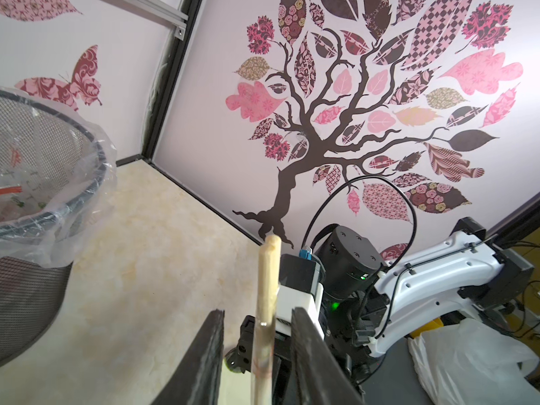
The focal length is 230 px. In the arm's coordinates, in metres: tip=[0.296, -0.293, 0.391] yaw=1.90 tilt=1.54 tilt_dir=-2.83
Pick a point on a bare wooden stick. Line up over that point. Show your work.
Bare wooden stick: pixel (269, 266)
Where the gripper would land: (255, 322)
Offset right in the image ≈ -0.005 m (measured parallel to the ground, though from here the point appears right of the landing spot)
Offset up in the image ≈ 0.006 m
Image right, in the arm's axes = (cos(yaw), sin(yaw)) = (cos(1.90), sin(1.90)) = (-0.323, 0.946)
Image up, in the arm's axes = (-sin(yaw), cos(yaw)) = (-0.946, -0.323)
Move = offset right × image right + offset up × image up = -0.005 × (-0.323, 0.946) + 0.006 × (-0.946, -0.323) = (-0.004, -0.007) m
Target = tip + move = (0.296, -0.293) + (-0.004, -0.007) = (0.292, -0.300) m
Length of the move = √((-0.004)² + (-0.007)²) = 0.008 m
Lined up already (within 0.02 m)? 0.008 < 0.02, so yes
